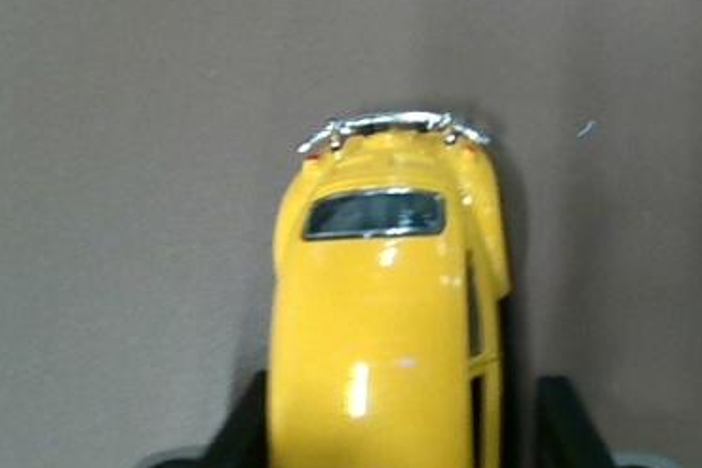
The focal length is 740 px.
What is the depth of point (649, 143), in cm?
16.5
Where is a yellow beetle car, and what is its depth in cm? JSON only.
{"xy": [389, 236], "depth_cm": 13.0}
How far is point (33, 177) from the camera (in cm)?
17.6
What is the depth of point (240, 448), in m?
0.128
